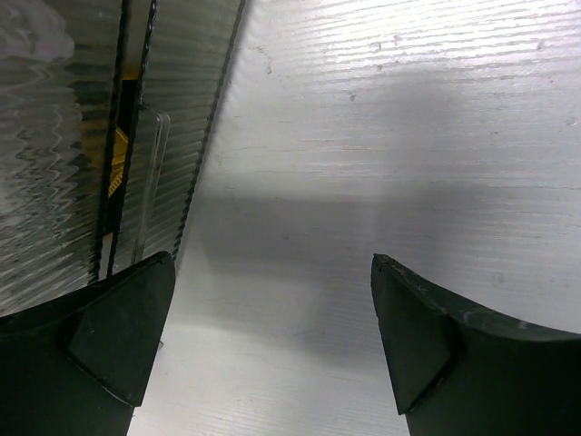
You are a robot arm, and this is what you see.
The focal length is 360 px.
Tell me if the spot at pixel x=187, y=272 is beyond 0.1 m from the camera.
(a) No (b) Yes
b
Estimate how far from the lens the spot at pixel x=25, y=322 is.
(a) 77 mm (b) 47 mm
a
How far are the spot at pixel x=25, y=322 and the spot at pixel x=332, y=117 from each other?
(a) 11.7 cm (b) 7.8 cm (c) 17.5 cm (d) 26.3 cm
a
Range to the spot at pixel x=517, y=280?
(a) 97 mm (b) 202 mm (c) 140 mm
c
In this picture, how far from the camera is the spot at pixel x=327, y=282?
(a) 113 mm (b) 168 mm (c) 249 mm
b
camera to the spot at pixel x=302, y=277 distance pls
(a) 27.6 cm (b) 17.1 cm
b
